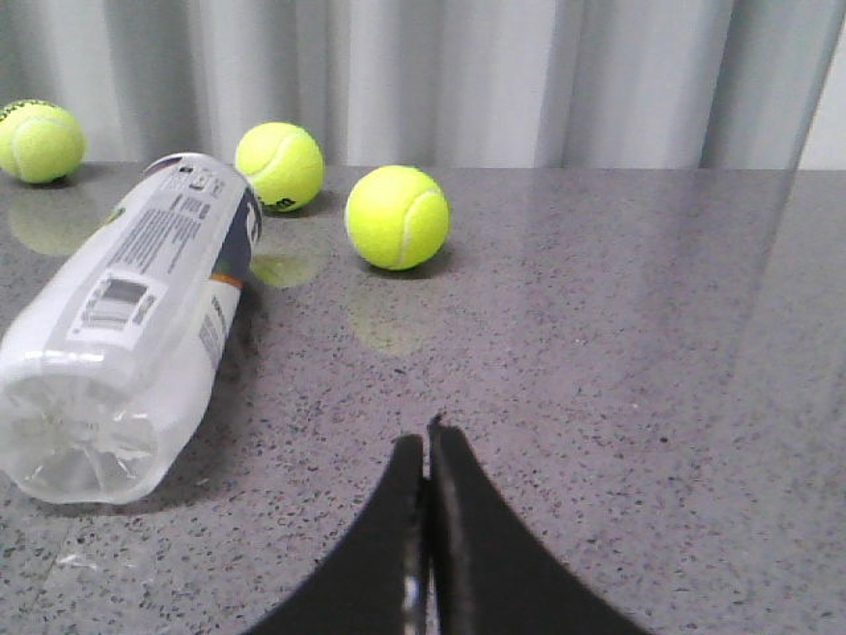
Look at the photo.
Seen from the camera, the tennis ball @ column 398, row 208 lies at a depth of 0.399 meters.
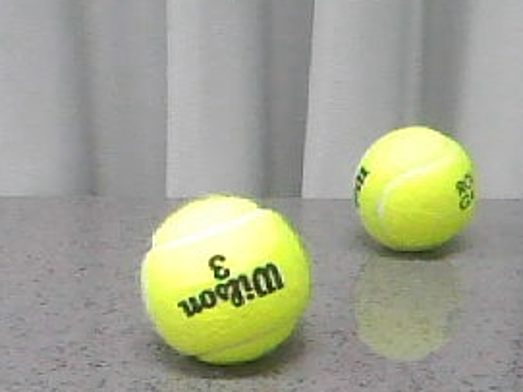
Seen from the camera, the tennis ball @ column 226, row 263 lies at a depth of 0.374 meters.
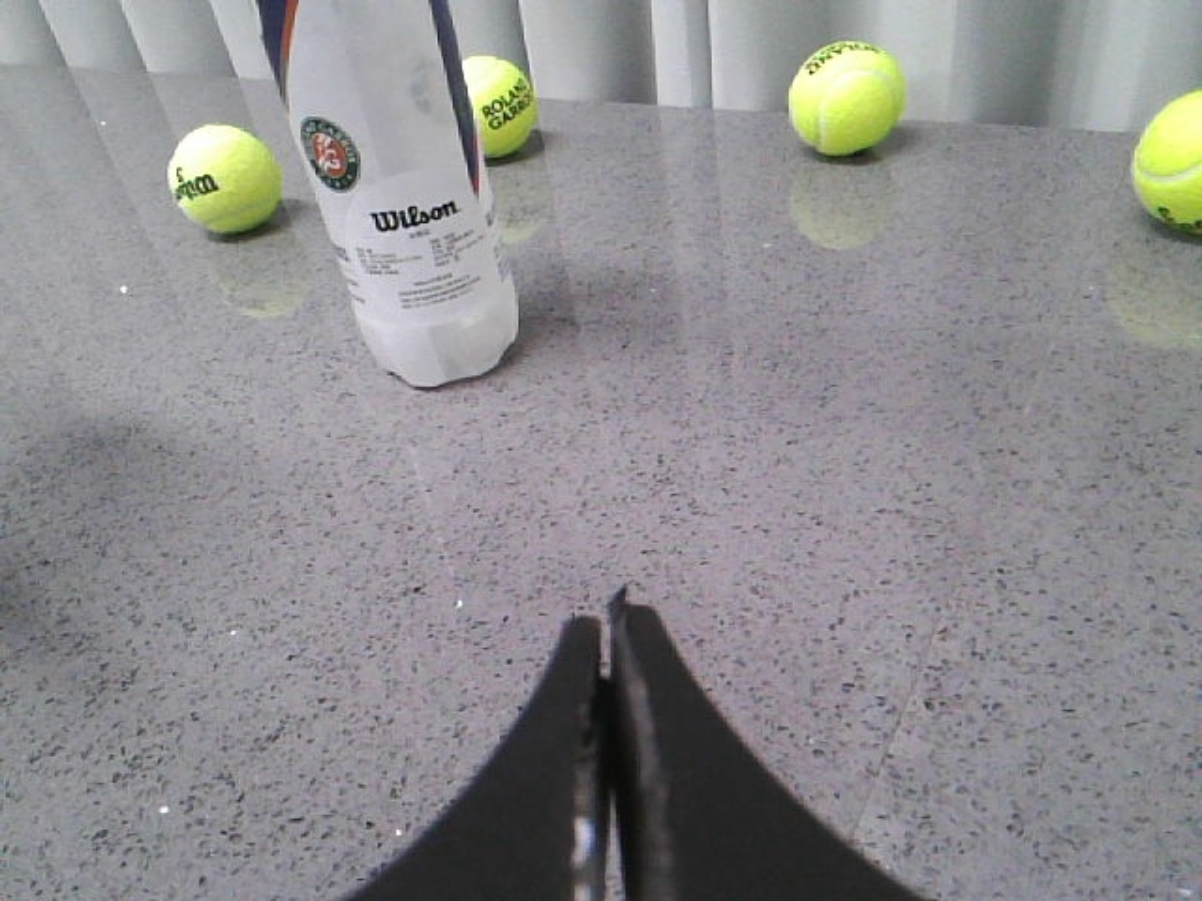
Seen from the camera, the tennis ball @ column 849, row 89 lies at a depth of 0.552 meters.
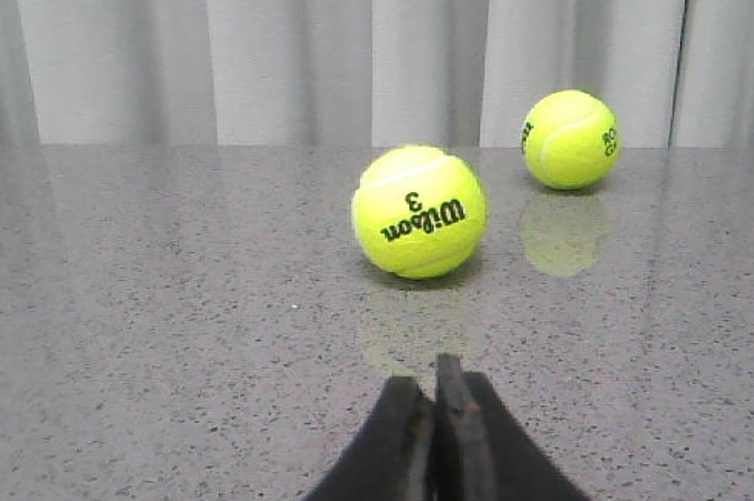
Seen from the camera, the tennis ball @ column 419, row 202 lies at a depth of 0.374 meters.
